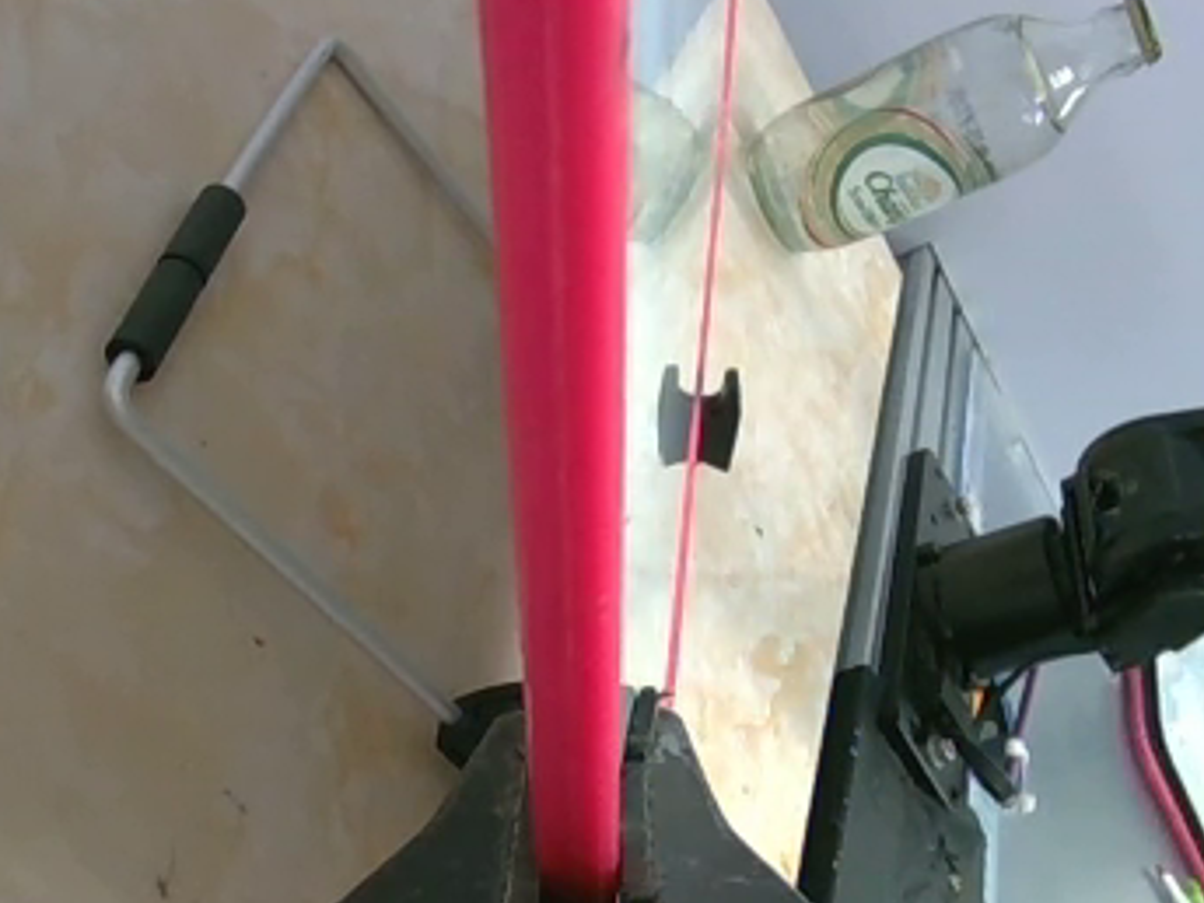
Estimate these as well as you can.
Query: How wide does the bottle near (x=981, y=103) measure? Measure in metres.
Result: Somewhere near 0.065m.
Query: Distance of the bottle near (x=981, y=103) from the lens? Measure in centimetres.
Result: Somewhere near 56.0cm.
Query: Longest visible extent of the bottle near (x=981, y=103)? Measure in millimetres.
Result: I'd say 173mm.
